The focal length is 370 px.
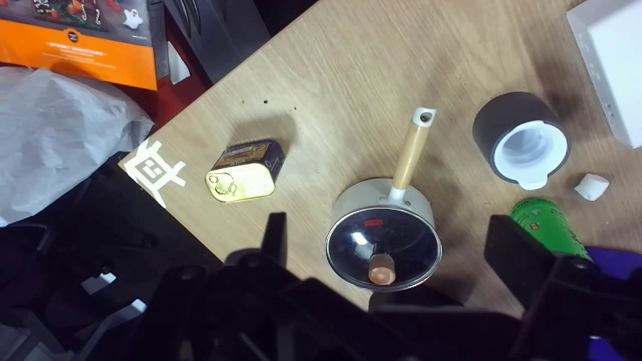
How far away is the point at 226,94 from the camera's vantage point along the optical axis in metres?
0.55

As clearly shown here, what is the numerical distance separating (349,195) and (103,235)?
1.86 meters

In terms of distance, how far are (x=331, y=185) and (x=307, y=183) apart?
4.0 centimetres

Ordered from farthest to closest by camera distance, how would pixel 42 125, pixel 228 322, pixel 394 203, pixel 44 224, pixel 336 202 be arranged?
pixel 44 224 > pixel 42 125 > pixel 336 202 > pixel 394 203 > pixel 228 322

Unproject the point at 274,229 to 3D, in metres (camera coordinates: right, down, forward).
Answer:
(-0.017, 0.018, 0.139)

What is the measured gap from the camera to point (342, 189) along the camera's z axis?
60.7cm

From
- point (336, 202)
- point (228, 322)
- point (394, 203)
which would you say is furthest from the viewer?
point (336, 202)

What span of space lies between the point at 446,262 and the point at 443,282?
0.162 feet

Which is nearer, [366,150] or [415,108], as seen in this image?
[415,108]

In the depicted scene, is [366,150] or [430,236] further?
[366,150]

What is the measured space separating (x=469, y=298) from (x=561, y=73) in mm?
425

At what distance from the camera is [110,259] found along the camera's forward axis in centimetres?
206.0

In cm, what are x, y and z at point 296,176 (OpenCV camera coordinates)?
(-4.1, -1.0, 60.6)

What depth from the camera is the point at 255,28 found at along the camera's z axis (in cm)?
109.7

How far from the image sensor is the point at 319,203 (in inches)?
24.77

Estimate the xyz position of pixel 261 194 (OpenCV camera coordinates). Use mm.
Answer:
(-86, 18, 530)

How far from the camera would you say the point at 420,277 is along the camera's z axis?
1.842 ft

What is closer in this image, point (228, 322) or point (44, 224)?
point (228, 322)

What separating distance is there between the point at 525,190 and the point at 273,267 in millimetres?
550

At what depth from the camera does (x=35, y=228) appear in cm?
141.7

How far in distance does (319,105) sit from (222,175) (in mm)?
173

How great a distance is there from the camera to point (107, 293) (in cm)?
223.0

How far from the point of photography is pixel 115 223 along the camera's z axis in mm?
1910
